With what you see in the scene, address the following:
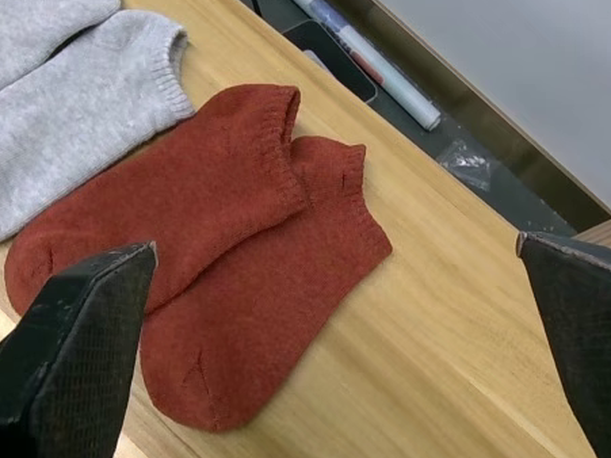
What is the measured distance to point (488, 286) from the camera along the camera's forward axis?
333 millimetres

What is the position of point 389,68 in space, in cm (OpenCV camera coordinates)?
(18.1, -34.7, 112.8)

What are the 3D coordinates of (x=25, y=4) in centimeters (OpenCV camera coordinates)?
(-18.4, -14.7, 33.4)

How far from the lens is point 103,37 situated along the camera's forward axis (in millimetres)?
337

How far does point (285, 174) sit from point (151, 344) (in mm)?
116

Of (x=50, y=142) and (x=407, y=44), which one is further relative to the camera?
(x=407, y=44)

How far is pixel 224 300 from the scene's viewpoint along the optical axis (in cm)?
28.6

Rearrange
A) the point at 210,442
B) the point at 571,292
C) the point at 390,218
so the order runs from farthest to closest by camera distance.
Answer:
the point at 390,218 → the point at 210,442 → the point at 571,292

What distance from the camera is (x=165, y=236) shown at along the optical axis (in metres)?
0.28

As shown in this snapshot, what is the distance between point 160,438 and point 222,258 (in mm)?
94

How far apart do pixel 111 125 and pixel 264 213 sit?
0.11 m

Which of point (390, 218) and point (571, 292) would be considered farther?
point (390, 218)

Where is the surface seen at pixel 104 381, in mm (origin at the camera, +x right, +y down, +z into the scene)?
(-29, 22, 79)

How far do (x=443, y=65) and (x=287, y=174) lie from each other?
3.021 ft

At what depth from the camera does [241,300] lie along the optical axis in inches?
11.35

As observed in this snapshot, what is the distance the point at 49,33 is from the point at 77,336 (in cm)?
32.2

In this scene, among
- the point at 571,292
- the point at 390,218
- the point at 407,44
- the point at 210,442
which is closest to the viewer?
the point at 571,292

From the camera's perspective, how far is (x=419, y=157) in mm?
355

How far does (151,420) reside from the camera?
0.27m

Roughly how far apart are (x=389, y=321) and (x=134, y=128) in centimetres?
18.8

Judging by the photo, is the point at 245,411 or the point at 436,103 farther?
the point at 436,103

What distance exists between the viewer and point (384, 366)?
11.87 inches

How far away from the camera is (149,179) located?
296 mm
